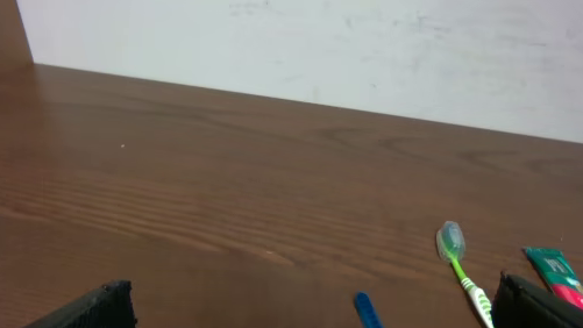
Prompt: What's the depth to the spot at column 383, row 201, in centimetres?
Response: 41.0 centimetres

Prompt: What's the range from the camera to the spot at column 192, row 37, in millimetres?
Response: 601 millimetres

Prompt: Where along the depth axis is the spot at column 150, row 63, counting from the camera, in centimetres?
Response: 63.6 centimetres

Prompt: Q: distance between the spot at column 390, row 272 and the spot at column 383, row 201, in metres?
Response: 0.101 metres

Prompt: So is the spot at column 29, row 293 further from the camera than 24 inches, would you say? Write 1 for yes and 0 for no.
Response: 0

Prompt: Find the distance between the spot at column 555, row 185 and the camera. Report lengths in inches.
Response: 18.4 inches

